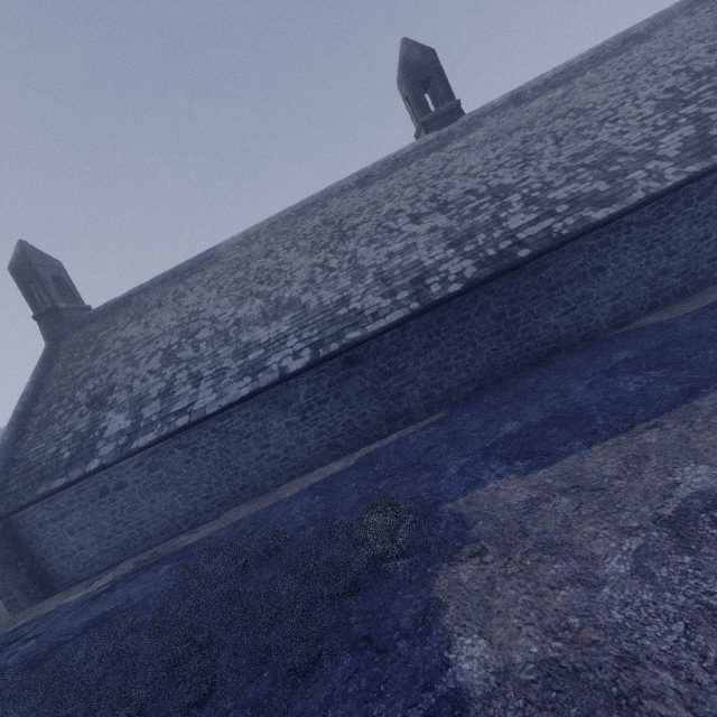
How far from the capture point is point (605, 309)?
971 centimetres

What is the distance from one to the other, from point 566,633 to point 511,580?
786mm

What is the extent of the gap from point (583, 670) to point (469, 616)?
1136mm

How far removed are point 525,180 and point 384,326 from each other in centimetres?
682

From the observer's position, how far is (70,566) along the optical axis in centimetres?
1098

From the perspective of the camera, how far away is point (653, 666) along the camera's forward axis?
2.75m

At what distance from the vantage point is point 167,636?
16.9ft

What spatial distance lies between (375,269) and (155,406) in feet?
26.4

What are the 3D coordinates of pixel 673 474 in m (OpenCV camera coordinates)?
(3.83, 1.41, 4.36)

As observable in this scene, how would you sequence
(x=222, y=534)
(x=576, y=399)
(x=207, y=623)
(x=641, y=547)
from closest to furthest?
(x=641, y=547) → (x=207, y=623) → (x=576, y=399) → (x=222, y=534)

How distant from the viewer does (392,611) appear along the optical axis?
439 centimetres

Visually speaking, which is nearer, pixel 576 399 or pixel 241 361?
pixel 576 399

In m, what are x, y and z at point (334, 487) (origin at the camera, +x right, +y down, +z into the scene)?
(-0.58, 3.12, 8.64)

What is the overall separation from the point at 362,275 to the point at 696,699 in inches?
409

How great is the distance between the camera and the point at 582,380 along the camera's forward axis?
790cm

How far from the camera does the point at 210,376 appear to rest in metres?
11.0

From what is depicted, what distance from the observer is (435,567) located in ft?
15.5

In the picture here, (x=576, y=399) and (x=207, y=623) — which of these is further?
(x=576, y=399)

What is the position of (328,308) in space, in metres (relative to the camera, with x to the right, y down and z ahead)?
(-0.91, -1.52, 10.94)

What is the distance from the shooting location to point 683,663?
2680 mm

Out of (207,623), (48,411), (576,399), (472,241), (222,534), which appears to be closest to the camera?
(207,623)

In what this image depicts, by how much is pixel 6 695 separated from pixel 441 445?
8.88 m

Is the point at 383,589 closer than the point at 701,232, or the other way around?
the point at 383,589
